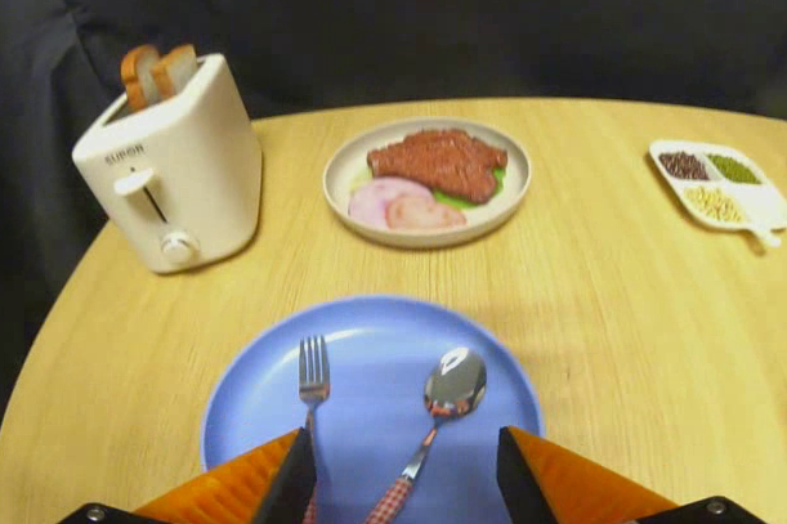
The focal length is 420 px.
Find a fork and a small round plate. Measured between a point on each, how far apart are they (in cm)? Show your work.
Fork: pixel (312, 348), depth ≈ 27.8 cm
Small round plate: pixel (347, 174), depth ≈ 43.2 cm
Offset in the image plane ≈ 17.5 cm
Depth offset = 43.2 − 27.8 = 15.4 cm
Straight-line distance = √(offset in the image plane² + depth offset²) = √(17.5² + 15.4²) = 23.3 cm
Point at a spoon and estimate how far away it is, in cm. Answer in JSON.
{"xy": [455, 386], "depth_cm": 23.7}
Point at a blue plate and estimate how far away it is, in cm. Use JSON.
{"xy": [387, 331], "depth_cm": 28.5}
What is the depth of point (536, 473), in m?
0.108
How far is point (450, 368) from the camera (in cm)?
24.5
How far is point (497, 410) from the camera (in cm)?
23.4
